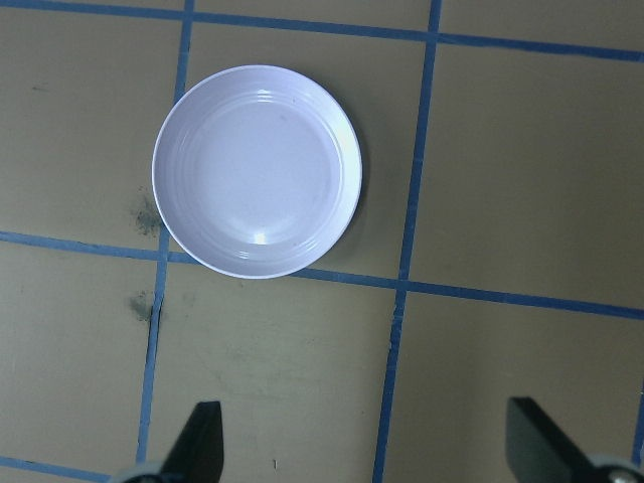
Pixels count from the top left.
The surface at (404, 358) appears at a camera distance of 451 millimeters.
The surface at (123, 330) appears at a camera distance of 472 millimeters.
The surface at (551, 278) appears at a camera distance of 439 millimeters.
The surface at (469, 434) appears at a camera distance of 448 millimeters.
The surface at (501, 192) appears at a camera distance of 440 millimeters.
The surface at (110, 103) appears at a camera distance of 467 millimeters.
